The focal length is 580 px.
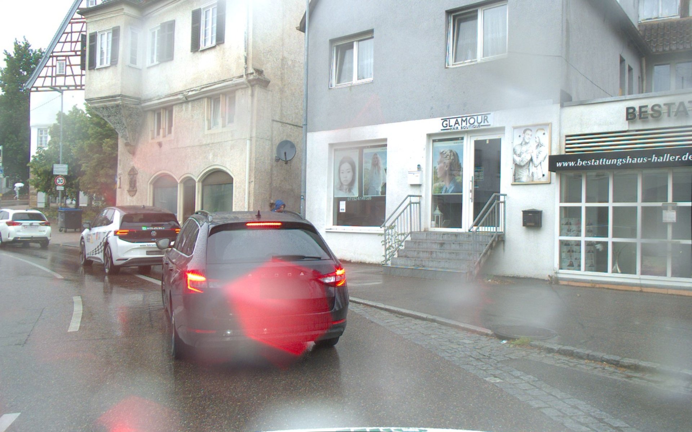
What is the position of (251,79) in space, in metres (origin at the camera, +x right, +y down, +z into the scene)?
(-3.29, -4.16, 19.11)

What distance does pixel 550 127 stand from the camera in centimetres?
1269

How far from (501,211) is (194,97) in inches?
509

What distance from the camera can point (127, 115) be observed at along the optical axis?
23750 mm

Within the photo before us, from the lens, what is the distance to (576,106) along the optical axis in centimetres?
1241

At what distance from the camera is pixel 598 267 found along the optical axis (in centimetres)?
1238

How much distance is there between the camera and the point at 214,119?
836 inches

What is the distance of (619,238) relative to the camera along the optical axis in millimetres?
11427

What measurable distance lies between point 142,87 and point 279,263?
20643mm

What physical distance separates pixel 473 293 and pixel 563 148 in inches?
168

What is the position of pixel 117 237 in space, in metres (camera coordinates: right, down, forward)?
(-5.26, 0.53, 13.08)

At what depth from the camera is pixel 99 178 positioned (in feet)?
112

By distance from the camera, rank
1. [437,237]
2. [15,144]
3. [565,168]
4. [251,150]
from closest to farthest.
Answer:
[565,168], [437,237], [251,150], [15,144]

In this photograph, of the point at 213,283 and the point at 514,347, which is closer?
the point at 213,283

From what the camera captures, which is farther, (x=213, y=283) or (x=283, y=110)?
(x=283, y=110)

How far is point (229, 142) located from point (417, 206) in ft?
26.9

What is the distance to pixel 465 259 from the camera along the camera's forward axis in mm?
12600

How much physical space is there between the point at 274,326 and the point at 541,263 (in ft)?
29.4

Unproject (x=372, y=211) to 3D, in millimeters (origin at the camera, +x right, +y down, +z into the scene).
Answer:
(649, -39, 18524)

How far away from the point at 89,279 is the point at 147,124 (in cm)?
1282

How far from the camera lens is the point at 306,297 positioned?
5420 millimetres

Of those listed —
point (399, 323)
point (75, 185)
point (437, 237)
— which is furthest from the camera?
point (75, 185)
